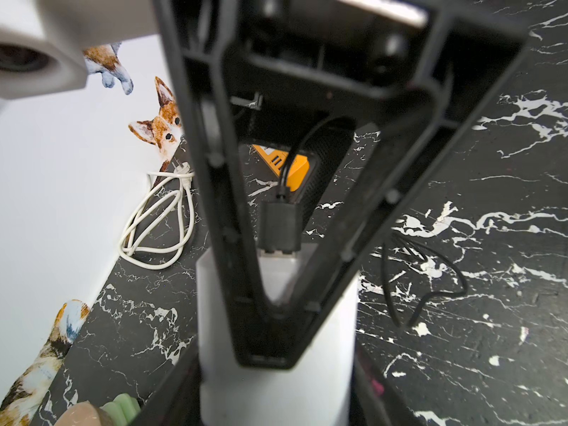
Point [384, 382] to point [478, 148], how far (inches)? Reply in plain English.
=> Point [384, 382] and point [478, 148] sit about 12.1 inches from each other.
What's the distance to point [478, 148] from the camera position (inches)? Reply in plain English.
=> The distance between the lens and point [478, 148] is 11.1 inches.
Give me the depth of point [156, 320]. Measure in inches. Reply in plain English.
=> The distance from the camera to point [156, 320] is 14.1 inches.
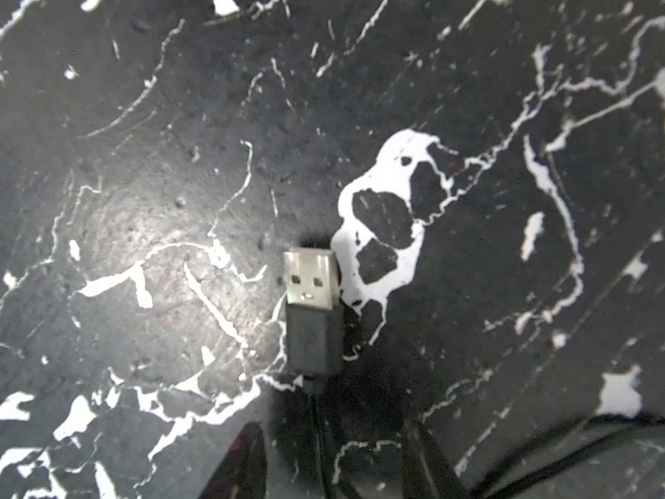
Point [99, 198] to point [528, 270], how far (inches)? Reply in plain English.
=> Point [99, 198] and point [528, 270] sit about 4.3 inches from each other.
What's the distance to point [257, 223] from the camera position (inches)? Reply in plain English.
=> The distance between the lens and point [257, 223] is 3.9 inches.
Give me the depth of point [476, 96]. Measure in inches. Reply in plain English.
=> The distance from the camera to point [476, 96] is 3.6 inches.
